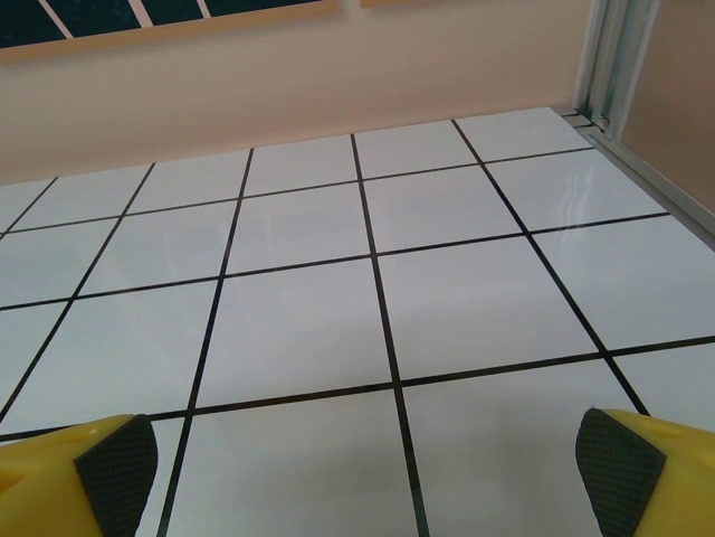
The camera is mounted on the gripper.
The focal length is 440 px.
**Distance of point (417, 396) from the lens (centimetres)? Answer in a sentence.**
Point (417, 396) has a depth from the camera of 20.5 centimetres.

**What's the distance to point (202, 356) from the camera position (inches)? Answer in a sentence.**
Point (202, 356) appears at a camera distance of 9.4 inches.

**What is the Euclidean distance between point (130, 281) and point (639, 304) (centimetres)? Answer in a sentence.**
distance from point (130, 281) to point (639, 304) is roughly 31.0 centimetres

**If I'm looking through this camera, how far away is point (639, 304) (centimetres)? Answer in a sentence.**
Point (639, 304) has a depth from the camera of 23.2 centimetres.

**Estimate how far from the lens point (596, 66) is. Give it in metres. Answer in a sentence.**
The camera is separated from point (596, 66) by 0.431 metres.

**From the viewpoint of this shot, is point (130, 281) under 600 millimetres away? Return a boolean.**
true

